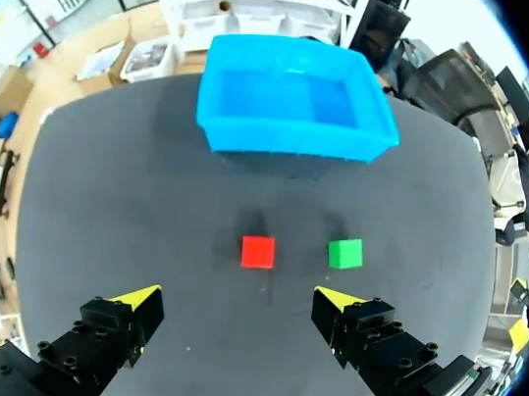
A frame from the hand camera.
Any idea how wide the red cube seen at 258,248 is? Tell me briefly. Answer: Something like 3.2 cm.
How long would a straight line from the blue box seen at 286,95 to the green cube seen at 344,255 be? Tell me briefly. Answer: Roughly 23.1 cm in a straight line.
Depth of the green cube seen at 344,255 from the viewer? Tell me briefly. Answer: 19.7 cm or so.
